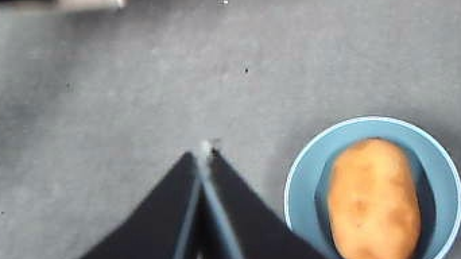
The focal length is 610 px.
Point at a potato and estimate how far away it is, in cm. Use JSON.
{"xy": [374, 208], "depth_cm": 41.4}
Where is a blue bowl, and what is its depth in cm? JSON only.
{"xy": [433, 170], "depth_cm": 43.5}
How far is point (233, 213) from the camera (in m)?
0.099
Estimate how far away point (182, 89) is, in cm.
60.8
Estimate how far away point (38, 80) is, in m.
0.704
